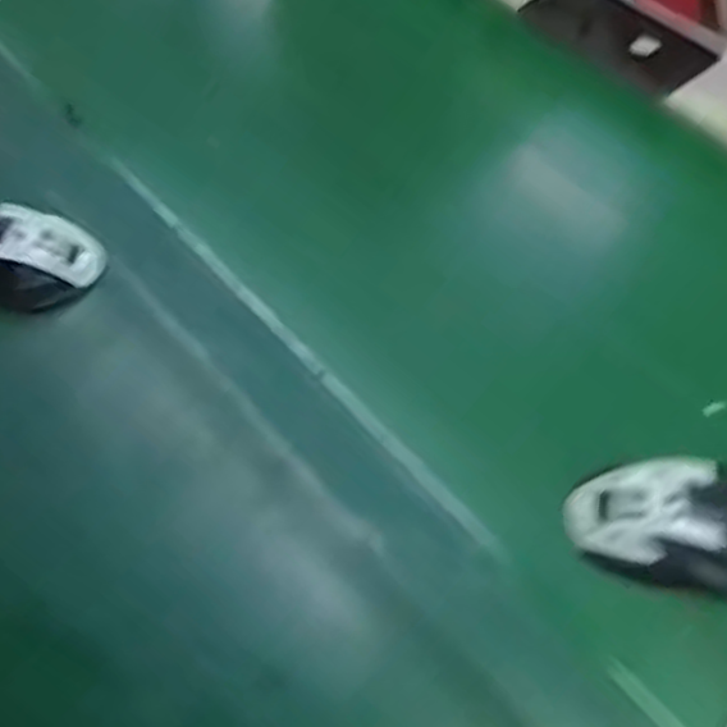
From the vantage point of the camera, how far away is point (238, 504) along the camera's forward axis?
55.7cm

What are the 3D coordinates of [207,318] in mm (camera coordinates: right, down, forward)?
(-108, -32, 649)

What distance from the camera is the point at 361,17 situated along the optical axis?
104.8 cm

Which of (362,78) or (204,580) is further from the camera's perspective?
(362,78)

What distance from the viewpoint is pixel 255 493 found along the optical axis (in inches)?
22.21

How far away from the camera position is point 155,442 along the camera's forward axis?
22.84 inches

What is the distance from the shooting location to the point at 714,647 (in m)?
0.851

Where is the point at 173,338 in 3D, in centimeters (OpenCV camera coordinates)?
(-12.9, -1.7, 63.5)

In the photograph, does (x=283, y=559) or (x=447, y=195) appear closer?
(x=283, y=559)

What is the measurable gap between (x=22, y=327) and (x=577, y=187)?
27.54 inches

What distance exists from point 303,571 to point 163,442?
0.404ft

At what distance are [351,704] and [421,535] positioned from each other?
10.3 centimetres

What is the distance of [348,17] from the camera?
41.85 inches

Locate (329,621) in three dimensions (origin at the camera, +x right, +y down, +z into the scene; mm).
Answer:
(-19, 141, 520)

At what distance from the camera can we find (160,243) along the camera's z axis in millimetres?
682

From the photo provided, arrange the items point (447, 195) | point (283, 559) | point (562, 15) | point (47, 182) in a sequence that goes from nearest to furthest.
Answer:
point (283, 559)
point (47, 182)
point (562, 15)
point (447, 195)

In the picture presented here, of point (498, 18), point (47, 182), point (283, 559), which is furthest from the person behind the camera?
point (498, 18)

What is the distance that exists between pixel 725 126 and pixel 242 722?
23.85 inches

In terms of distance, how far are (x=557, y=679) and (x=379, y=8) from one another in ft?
2.520

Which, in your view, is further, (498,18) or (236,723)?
(498,18)

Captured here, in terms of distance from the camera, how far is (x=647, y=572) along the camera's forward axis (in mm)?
540

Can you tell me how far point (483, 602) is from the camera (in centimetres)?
53.7

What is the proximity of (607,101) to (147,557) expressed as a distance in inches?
30.53
